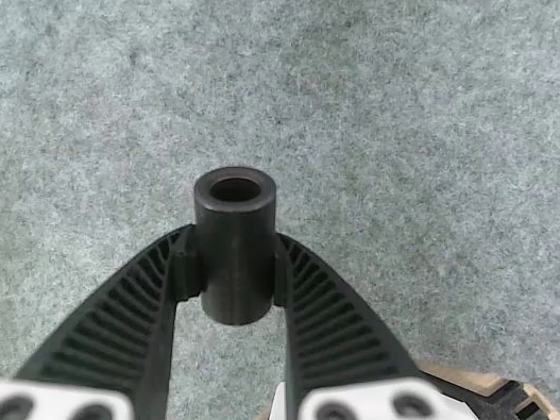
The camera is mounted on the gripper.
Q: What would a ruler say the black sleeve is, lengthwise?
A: About 43 millimeters
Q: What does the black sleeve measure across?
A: About 19 millimeters
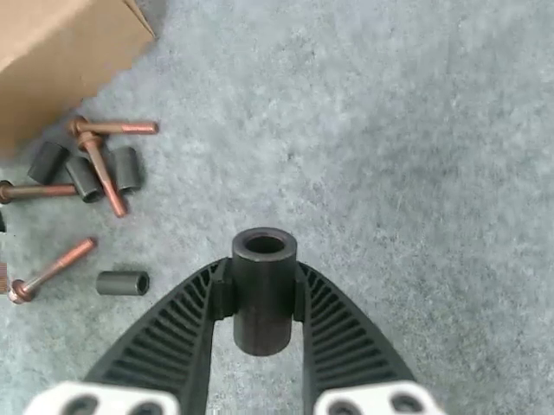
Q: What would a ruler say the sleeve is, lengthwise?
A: About 43 millimeters
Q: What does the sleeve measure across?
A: About 20 millimeters
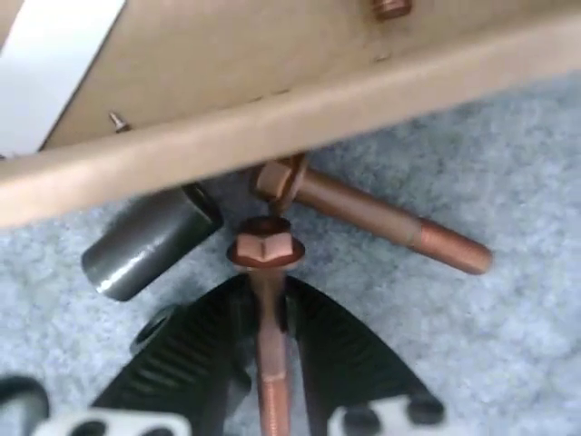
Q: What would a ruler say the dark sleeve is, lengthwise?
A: About 37 millimeters
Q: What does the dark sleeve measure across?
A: About 18 millimeters
